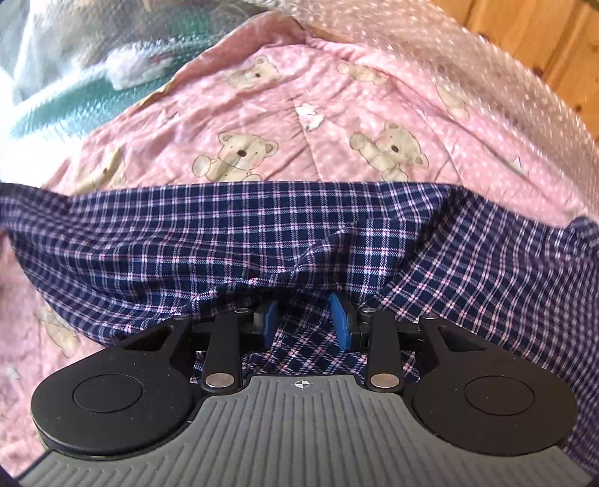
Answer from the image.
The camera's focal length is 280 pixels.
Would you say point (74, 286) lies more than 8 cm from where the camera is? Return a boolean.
true

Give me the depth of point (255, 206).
18.0 cm

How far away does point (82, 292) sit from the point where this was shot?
14.3 cm

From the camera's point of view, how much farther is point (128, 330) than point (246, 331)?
4.3 cm

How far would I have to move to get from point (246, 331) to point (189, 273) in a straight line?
7.8 cm

